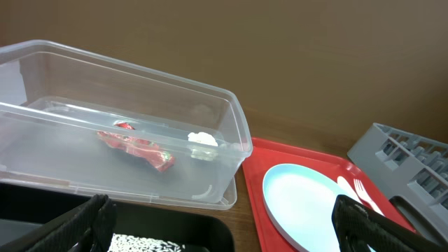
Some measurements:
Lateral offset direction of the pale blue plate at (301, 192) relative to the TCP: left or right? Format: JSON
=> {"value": "right"}
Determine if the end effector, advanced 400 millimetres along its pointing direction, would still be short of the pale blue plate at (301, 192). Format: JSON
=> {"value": false}
